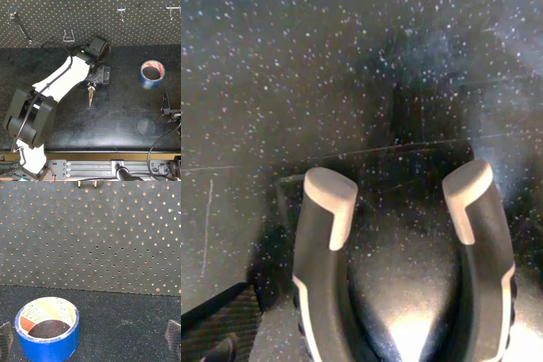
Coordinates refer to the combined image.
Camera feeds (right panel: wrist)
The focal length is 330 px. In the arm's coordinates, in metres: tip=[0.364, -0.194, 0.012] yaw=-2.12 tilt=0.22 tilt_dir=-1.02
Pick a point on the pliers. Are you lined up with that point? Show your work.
Pliers: pixel (322, 240)
Where the gripper would land: (403, 297)
Gap right in the picture ≈ -0.019 m
Gap up in the picture ≈ 0.027 m
Picture right, in the arm's axes = (cos(yaw), sin(yaw)) = (cos(-2.12), sin(-2.12)) = (-0.522, -0.853)
Picture up, in the arm's axes = (-sin(yaw), cos(yaw)) = (0.853, -0.522)
Move = gap right · picture right + gap up · picture up = -0.019 · (-0.522, -0.853) + 0.027 · (0.853, -0.522) = (0.033, 0.002) m
Target = tip + move = (0.364, -0.194) + (0.033, 0.002) = (0.397, -0.192) m
Length of the move = √(0.033² + 0.002²) = 0.033 m
Lined up (within 0.02 m)? 0.033 ≥ 0.02, so no
